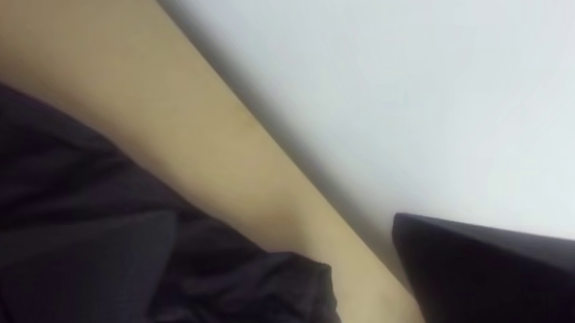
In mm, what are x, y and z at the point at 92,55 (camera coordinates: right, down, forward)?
(-244, -127, 384)

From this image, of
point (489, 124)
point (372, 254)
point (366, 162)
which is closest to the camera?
point (489, 124)

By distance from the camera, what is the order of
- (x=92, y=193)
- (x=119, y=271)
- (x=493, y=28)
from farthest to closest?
1. (x=493, y=28)
2. (x=92, y=193)
3. (x=119, y=271)

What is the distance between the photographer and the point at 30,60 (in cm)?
33.2

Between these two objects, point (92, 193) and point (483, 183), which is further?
point (483, 183)

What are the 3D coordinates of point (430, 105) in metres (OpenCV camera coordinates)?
(0.188, -0.071, 0.440)

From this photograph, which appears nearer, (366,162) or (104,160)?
(104,160)

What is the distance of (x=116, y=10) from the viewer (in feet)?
1.434

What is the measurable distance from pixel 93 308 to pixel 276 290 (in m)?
0.299

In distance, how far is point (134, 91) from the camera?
0.393m

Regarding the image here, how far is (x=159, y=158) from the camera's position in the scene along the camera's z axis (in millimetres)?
370

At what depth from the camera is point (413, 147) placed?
0.486 meters

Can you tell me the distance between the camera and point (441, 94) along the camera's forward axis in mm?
424

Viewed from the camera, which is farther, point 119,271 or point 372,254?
point 372,254

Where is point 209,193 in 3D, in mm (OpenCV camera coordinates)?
(-84, 35, 381)

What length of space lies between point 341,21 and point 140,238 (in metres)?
0.444

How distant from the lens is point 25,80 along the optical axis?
319 mm

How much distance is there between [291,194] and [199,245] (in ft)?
0.484

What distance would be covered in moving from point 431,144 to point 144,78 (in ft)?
1.271

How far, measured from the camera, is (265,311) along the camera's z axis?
330mm

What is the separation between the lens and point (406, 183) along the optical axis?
521mm

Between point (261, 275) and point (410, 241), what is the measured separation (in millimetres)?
266

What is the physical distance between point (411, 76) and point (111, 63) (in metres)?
0.383
